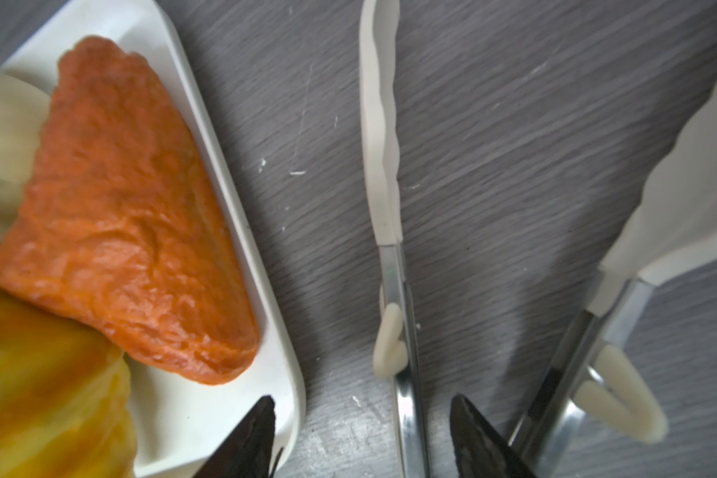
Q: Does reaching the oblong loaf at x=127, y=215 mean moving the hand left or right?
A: Left.
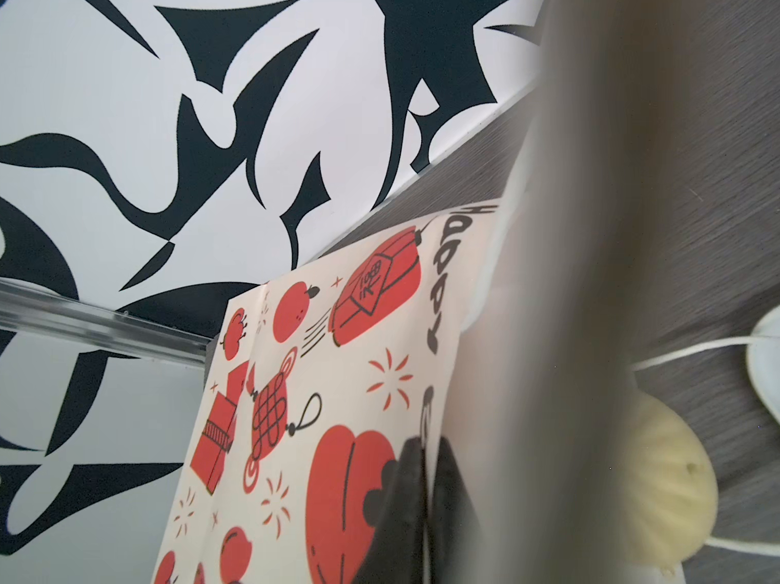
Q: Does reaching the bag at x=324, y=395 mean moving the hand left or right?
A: Left.
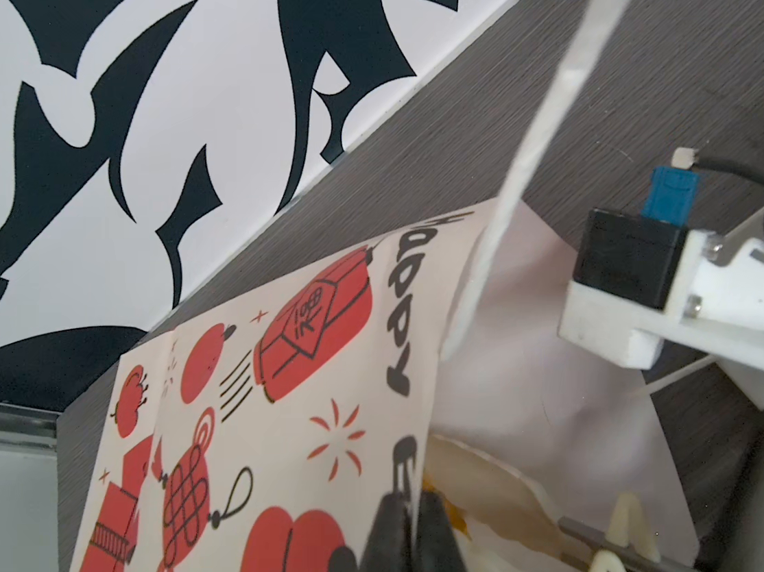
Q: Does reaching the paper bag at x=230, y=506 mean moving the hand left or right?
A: Left.
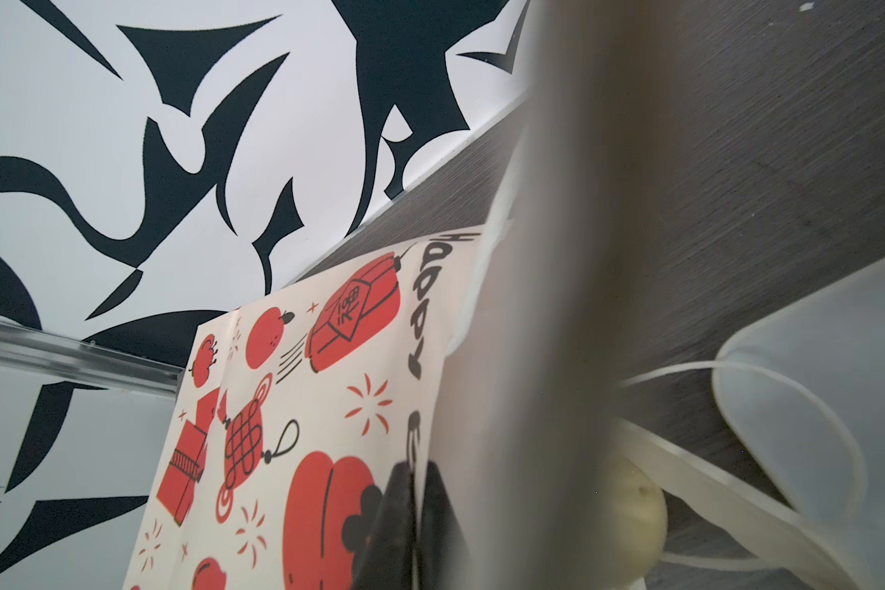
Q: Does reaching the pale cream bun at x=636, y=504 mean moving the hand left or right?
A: Right.
